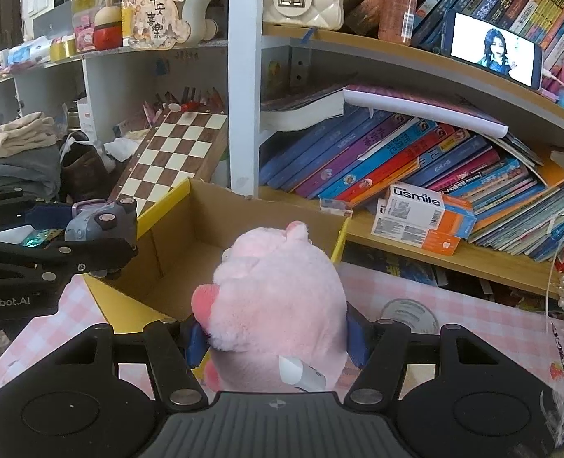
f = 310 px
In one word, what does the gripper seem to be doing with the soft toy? Grasping
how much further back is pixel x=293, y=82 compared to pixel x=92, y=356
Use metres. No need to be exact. 0.54 m
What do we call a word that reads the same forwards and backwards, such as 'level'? A word that reads the same in both directions is called a palindrome.
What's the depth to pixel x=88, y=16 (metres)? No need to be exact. 0.43 m
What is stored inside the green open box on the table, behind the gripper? The open box is yellow, not green.
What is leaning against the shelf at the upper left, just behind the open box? A brown and white checkered board
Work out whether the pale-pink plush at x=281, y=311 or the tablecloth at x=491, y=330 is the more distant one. the tablecloth
